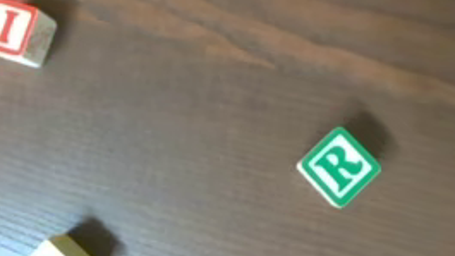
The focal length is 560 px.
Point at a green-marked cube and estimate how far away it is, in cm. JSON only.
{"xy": [340, 167], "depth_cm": 27.7}
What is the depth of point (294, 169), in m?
0.308
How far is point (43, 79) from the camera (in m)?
0.333
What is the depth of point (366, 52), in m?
0.318
